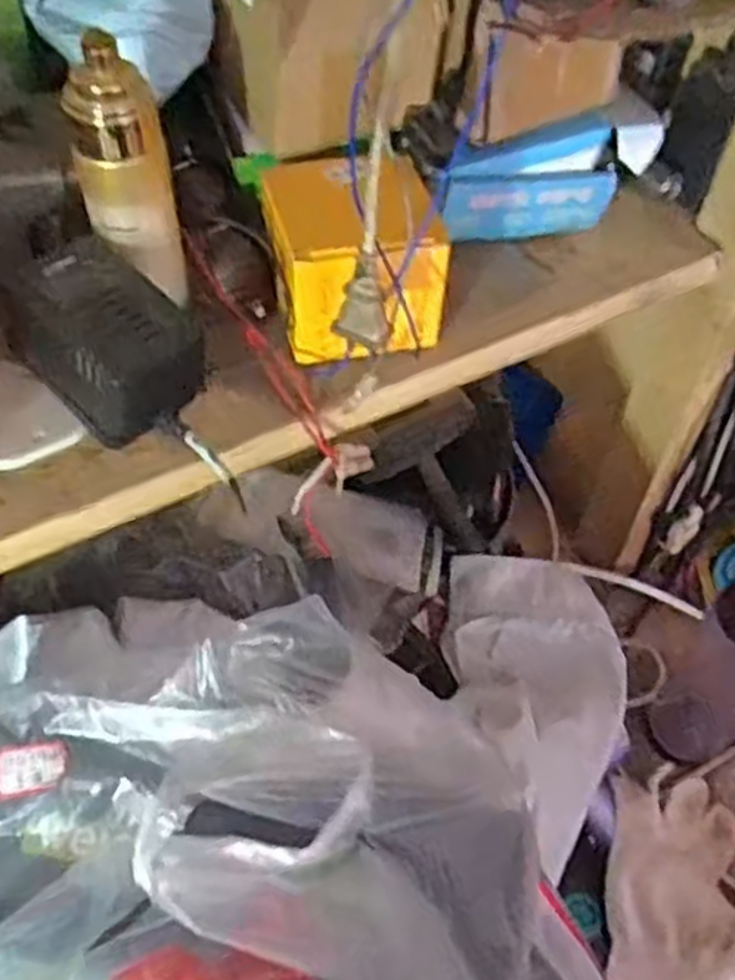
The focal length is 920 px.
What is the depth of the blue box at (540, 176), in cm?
53.8
